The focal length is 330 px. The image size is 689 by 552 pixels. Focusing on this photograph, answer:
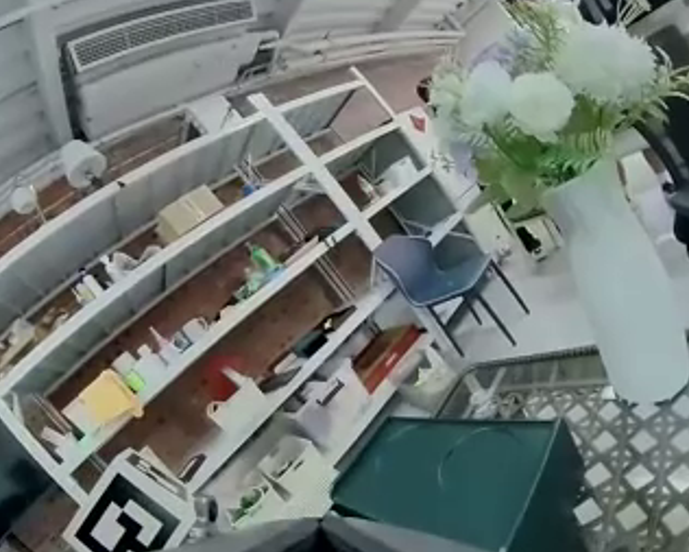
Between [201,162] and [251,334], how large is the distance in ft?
3.595

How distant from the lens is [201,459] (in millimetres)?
1183

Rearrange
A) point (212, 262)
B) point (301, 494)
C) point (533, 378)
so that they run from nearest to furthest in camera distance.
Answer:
point (533, 378)
point (301, 494)
point (212, 262)

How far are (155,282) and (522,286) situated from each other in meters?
2.253

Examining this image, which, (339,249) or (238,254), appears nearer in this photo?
(238,254)

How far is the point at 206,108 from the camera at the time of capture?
5.823 feet

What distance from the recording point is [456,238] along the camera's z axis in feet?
8.922

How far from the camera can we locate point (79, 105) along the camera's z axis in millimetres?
1606

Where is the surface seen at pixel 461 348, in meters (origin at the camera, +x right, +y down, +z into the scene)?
(0.733, 0.427, 1.961)

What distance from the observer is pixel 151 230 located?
193.0 cm

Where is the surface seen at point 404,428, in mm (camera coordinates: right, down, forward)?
(79, 190, 381)

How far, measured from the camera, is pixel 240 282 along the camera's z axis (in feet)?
7.051

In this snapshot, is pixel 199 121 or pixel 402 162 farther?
pixel 402 162

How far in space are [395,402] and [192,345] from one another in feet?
3.966

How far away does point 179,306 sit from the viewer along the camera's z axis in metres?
1.894

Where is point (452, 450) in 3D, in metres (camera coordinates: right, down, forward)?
(0.115, 0.175, 0.299)

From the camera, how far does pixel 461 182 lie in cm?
272.1

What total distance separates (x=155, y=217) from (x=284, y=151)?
1.170 metres

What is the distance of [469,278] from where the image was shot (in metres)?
1.688

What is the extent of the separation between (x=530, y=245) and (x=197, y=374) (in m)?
2.531

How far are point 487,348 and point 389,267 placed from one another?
72.4 centimetres

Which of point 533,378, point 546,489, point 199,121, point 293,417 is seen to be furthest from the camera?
point 199,121

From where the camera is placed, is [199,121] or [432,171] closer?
[199,121]
